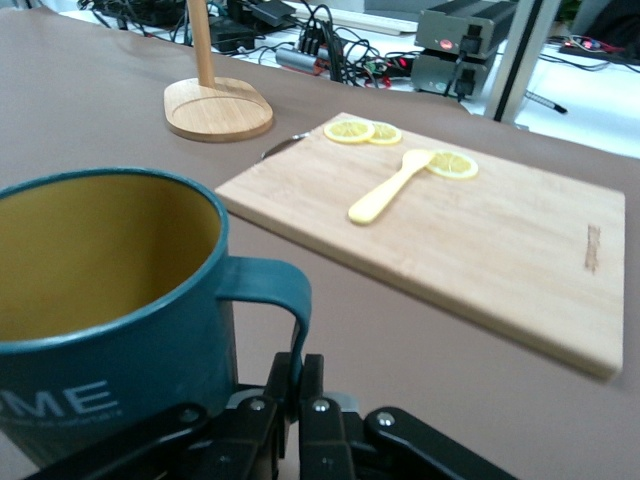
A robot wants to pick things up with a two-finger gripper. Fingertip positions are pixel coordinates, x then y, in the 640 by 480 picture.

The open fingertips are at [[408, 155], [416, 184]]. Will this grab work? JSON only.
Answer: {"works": false, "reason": "slips"}

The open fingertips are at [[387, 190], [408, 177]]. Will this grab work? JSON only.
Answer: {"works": false, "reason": "too_narrow"}

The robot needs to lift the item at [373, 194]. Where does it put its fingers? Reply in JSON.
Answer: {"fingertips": [[381, 177], [415, 190]]}

